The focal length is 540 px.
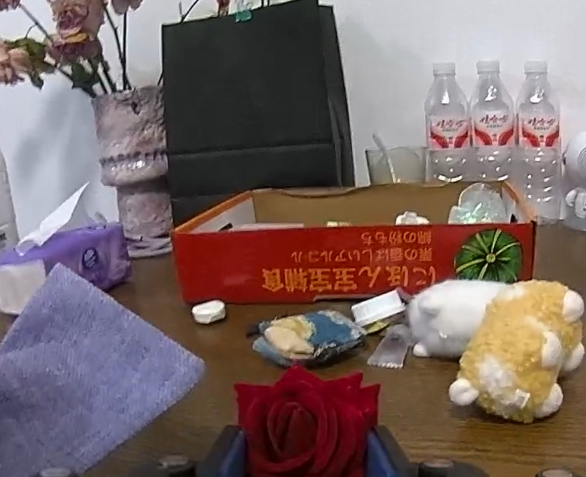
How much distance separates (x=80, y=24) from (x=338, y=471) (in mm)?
738

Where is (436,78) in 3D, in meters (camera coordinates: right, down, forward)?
(0.194, -0.224, 0.714)

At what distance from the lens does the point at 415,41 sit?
0.74 meters

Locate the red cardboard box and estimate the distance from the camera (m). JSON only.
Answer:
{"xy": [356, 259], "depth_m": 0.459}

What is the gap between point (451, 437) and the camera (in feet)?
0.88

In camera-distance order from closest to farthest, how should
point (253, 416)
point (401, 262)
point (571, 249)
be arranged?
1. point (253, 416)
2. point (401, 262)
3. point (571, 249)

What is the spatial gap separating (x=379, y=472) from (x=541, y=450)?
0.18 m

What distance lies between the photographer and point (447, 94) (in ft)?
2.34

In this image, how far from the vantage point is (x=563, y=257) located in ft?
1.79

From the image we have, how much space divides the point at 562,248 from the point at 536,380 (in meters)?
0.38

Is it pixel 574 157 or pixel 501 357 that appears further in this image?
pixel 574 157

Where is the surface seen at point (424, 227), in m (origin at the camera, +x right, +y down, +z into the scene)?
(0.106, -0.010, 0.433)

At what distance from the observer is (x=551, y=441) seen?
0.815 ft

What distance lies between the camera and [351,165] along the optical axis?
796 millimetres

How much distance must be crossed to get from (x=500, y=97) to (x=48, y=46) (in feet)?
2.23

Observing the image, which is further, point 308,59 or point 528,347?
point 308,59

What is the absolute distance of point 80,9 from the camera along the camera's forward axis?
67.5 cm

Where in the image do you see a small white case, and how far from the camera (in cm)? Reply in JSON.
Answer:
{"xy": [208, 311], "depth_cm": 46.3}

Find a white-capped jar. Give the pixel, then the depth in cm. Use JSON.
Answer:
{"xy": [377, 308], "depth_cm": 40.4}

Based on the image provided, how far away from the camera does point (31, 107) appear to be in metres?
1.00
